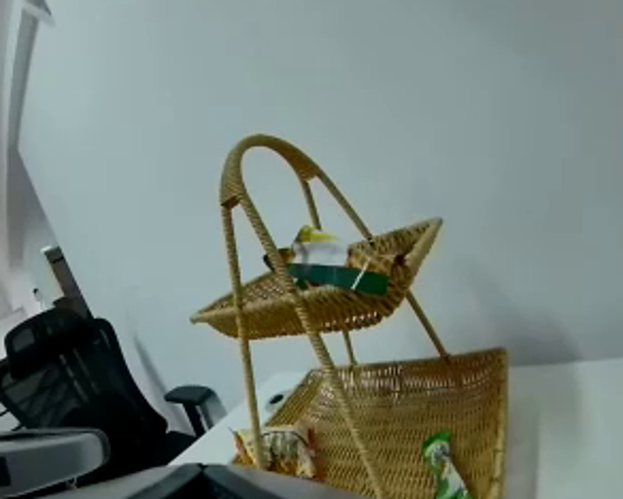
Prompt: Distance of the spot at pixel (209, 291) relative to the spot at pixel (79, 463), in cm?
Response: My estimate is 67.0 cm.

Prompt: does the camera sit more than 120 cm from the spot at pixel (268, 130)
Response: Nope.

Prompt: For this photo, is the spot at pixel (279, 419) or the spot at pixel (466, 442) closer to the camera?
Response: Going with the spot at pixel (466, 442).

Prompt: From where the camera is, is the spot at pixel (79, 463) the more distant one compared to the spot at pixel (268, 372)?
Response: Nope.

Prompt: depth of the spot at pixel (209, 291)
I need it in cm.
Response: It's about 77.7 cm away.

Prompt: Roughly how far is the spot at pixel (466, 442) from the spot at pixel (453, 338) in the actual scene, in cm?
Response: Somewhere around 21.7 cm.

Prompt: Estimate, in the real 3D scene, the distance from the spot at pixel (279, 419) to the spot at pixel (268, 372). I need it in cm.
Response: Best guess: 37.1 cm.

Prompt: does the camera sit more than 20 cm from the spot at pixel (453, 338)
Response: Yep.

